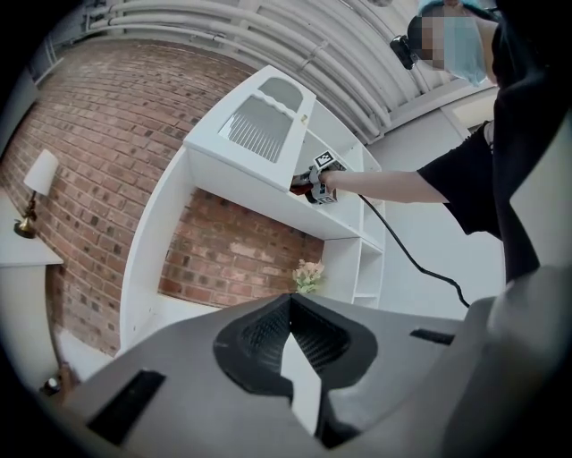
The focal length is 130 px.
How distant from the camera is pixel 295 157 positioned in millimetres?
398

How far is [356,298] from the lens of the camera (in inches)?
28.08

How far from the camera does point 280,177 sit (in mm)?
359

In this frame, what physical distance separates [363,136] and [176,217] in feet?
5.79

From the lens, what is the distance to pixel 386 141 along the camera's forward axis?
125.1cm

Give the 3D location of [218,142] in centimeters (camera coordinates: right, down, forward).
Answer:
(-17.2, -21.1, 28.3)

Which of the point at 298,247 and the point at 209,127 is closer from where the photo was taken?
the point at 209,127

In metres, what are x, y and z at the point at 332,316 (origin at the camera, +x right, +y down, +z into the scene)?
(0.026, 0.052, 0.069)

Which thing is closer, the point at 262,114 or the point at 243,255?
the point at 262,114

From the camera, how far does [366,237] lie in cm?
59.7

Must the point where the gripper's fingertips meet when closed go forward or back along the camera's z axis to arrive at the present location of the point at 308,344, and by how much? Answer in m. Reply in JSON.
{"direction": "back", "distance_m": 0.030}

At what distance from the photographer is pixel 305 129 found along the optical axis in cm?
44.7

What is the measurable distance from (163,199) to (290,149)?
38.0cm

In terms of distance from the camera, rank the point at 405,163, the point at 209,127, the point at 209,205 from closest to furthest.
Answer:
the point at 209,127 < the point at 209,205 < the point at 405,163

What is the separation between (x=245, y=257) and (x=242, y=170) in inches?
16.01

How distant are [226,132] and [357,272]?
0.68 meters

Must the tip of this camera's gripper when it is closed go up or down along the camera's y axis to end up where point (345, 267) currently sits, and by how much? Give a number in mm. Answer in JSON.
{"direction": "down", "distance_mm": 134}

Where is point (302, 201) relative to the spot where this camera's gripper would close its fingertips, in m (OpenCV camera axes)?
(0.039, -0.133, 0.305)

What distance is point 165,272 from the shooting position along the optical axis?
42.0 centimetres

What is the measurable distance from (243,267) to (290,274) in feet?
0.84

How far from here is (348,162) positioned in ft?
2.56

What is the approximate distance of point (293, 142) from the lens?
405 millimetres

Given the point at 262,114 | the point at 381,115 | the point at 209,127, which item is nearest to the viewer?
the point at 209,127

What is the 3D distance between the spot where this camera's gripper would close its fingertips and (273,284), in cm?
60.0

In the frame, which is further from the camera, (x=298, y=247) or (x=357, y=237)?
(x=298, y=247)

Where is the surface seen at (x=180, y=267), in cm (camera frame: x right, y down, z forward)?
(-43.3, 16.6, 45.6)

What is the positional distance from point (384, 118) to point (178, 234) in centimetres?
181.4
